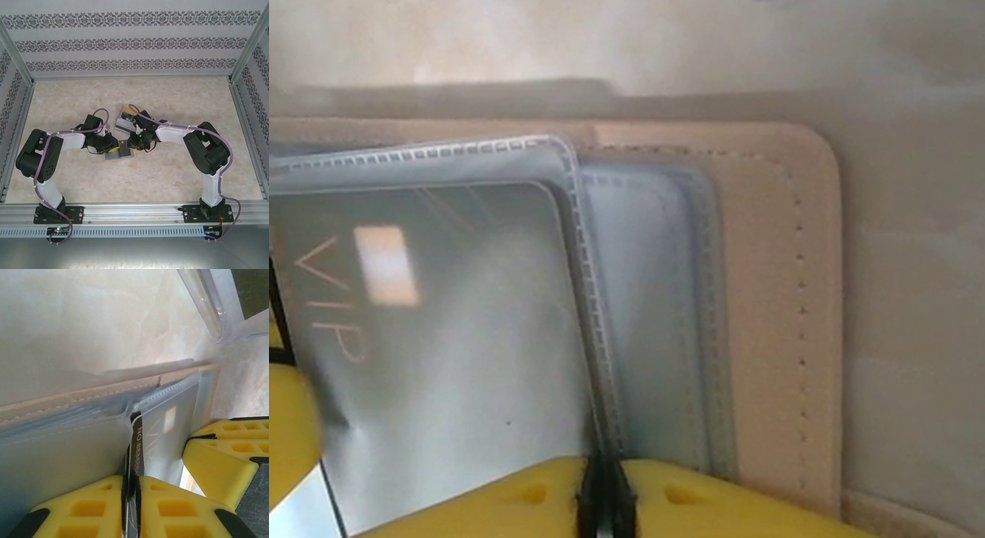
1. Suppose you drive the end effector forward by 1 inch. Would you still come up short of the dark grey credit card located at (448, 319)?
No.
2. Robot, is the card holder located at (772, 303) under 2 inches from your finger tips?
Yes.
3. How should the TCP move vertically in its camera image, up or down, to point straight at the dark grey credit card located at (448, 319)?
up
